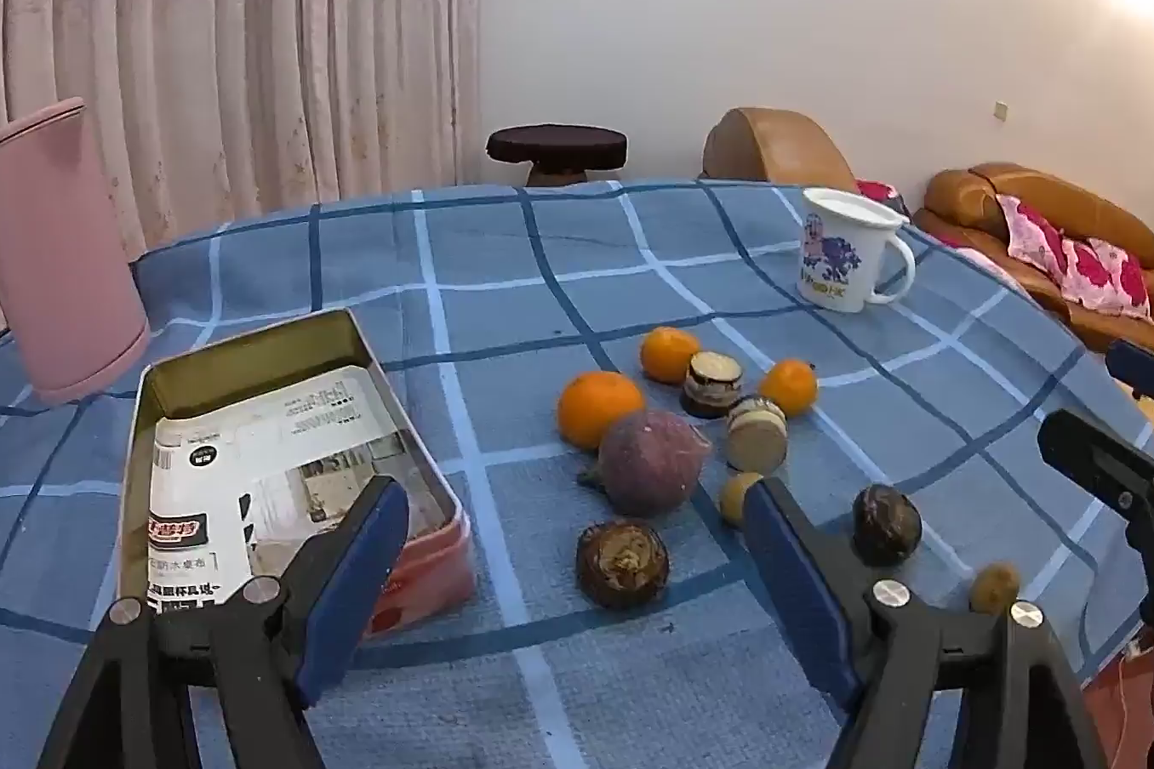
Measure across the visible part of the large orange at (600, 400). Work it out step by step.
Real span ≈ 4.6 cm
Edge pixels: (562, 435), (626, 377)
Apparent span = √((626 - 562)² + (435 - 377)²) = 86 px
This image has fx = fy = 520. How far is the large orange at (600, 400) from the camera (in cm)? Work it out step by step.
Depth = focal length × real span / apparent span = 520 × 4.6 / 86 = 27.8 cm
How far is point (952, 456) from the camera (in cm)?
27.1
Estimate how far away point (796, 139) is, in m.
1.395
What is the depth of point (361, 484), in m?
0.249
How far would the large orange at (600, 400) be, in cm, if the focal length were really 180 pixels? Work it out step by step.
Depth = focal length × real span / apparent span = 180 × 4.6 / 86 = 9.6 cm
